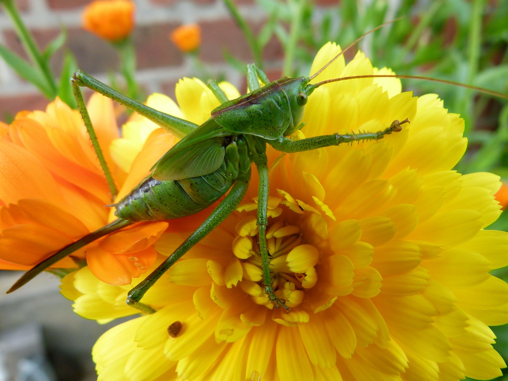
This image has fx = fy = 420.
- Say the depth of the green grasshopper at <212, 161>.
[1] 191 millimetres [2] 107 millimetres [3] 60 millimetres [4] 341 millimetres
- [3]
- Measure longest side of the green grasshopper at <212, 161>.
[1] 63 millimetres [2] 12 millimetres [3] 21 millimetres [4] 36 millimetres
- [1]
